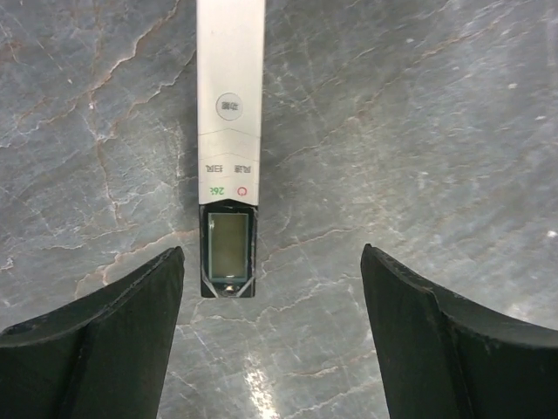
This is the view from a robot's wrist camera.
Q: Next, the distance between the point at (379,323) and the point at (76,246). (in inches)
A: 6.7in
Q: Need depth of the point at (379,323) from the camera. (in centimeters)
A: 12.5cm
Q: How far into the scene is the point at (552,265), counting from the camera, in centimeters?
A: 23.8cm
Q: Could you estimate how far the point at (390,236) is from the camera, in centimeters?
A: 22.2cm
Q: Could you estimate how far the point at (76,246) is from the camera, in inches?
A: 8.2in
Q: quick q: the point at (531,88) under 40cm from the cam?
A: Yes
